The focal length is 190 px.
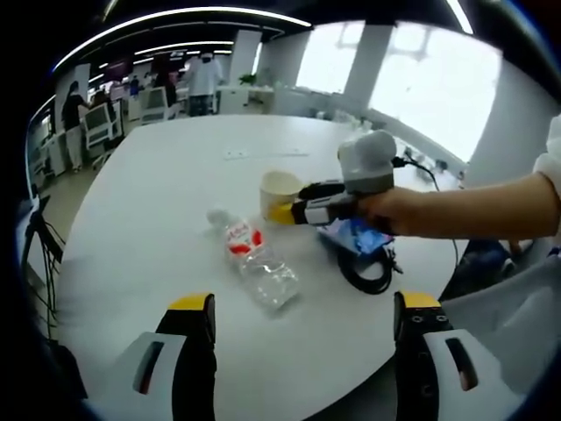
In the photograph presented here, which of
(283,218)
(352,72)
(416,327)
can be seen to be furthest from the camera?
(352,72)

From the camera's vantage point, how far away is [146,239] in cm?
23.5

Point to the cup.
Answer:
(280,189)

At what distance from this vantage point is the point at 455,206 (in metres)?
0.177

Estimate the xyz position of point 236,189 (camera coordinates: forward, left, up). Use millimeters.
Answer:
(386, 138, 59)

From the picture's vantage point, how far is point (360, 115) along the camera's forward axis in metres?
2.380

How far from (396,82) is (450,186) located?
1982 millimetres

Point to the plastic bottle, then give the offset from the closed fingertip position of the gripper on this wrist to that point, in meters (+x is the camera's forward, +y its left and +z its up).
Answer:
(254,260), offset (0.089, 0.051, -0.001)

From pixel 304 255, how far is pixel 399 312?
22.0 centimetres

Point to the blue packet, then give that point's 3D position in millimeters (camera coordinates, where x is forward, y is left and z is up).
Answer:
(355, 235), at (289, -89, -30)

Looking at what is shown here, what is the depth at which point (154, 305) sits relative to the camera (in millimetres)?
169

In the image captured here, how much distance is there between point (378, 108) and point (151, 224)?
2.990 meters

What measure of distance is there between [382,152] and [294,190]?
0.152m

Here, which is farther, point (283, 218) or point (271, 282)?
point (283, 218)

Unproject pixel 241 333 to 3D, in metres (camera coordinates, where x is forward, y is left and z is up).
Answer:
(0.183, 0.070, -0.140)

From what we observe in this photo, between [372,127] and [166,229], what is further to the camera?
[372,127]

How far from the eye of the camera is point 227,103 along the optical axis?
242.5 cm

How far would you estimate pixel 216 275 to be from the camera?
23.3cm

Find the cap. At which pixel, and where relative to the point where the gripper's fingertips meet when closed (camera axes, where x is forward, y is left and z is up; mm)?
[216, 216], offset (139, 125, 51)

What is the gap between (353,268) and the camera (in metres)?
0.288

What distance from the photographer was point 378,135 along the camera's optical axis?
180 millimetres
